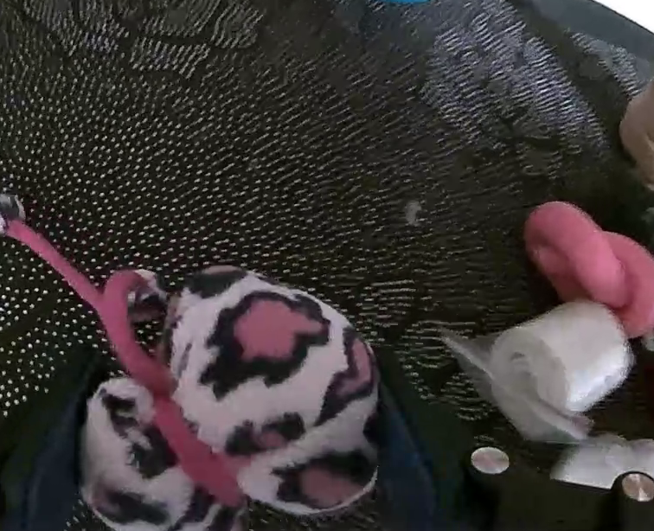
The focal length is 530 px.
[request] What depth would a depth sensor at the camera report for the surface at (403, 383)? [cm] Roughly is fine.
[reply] 10 cm
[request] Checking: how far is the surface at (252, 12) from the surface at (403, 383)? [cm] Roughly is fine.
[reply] 17 cm
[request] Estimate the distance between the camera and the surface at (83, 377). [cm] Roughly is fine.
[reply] 10 cm
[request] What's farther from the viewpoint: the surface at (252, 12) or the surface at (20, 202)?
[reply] the surface at (252, 12)
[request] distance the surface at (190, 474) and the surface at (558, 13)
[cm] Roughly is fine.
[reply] 32 cm
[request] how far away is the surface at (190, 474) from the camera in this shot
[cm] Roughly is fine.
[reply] 9 cm
